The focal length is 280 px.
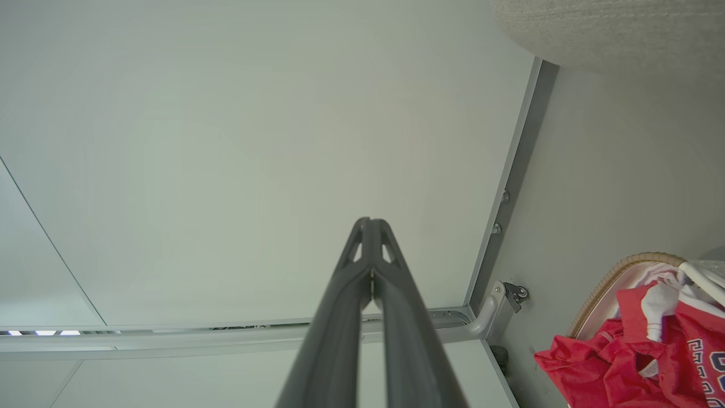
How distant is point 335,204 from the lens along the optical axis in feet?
2.267

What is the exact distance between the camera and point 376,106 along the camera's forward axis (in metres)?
0.585

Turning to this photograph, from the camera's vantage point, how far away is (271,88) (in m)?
0.548

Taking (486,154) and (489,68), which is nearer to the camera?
(489,68)

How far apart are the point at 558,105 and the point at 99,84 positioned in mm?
935

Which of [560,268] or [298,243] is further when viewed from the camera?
[298,243]

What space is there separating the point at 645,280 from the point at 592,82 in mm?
388

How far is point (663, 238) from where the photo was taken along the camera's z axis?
398 millimetres

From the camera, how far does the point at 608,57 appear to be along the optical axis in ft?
0.648

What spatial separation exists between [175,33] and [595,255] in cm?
88.3

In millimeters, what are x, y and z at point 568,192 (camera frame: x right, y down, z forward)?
(439, -23, 579)

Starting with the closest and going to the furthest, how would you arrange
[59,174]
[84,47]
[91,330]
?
[84,47] < [59,174] < [91,330]

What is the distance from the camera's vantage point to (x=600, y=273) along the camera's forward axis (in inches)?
19.94

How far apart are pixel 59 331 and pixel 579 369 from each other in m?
1.286

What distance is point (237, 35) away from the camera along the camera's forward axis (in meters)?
0.498

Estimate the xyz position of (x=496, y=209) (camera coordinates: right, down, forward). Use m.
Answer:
(0.360, 0.015, 0.739)

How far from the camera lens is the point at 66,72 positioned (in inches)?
18.96

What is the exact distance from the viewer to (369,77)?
55.6 centimetres

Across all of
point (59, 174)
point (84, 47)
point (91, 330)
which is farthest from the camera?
point (91, 330)

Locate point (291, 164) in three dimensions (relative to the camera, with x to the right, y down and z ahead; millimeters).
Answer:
(-159, -89, 629)

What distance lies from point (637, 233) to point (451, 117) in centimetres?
38.9

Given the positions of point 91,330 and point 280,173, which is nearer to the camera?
point 280,173

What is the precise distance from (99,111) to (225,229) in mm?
343
